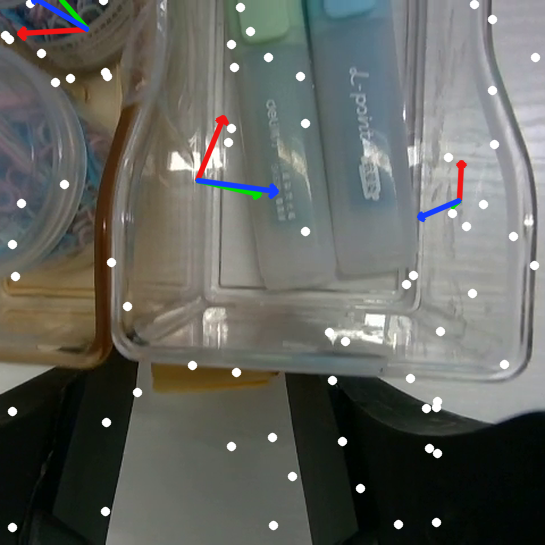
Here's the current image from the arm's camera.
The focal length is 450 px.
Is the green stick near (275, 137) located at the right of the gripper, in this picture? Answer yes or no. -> yes
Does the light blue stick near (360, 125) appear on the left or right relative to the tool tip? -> right
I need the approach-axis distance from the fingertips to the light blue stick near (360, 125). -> 3.4 centimetres
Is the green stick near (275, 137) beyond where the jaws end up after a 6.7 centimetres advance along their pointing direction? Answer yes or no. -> no
